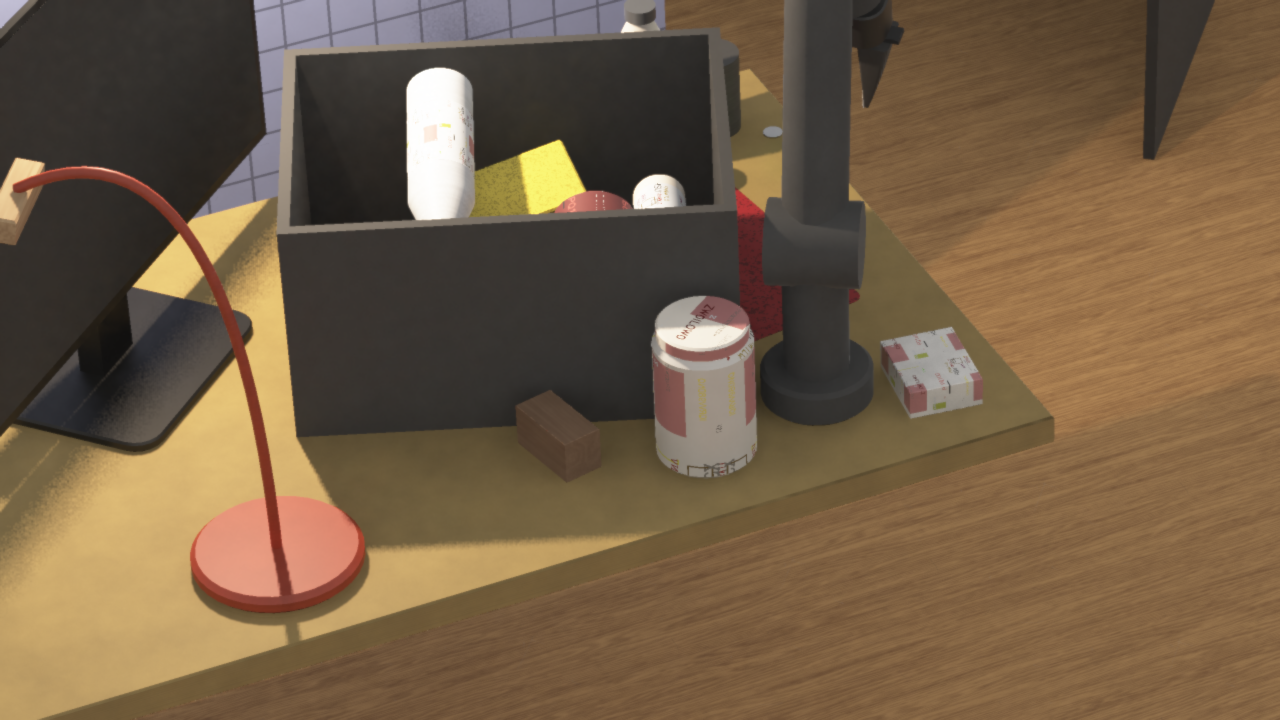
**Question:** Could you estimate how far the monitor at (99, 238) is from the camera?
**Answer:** 4.34 meters.

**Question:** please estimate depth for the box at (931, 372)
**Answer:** 4.35 meters.

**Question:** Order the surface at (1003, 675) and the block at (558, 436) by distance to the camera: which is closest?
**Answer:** The block at (558, 436).

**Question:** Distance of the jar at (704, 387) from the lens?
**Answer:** 4.22 meters.

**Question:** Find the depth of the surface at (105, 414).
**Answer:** 4.38 meters.

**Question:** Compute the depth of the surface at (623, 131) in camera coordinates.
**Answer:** 4.53 meters.

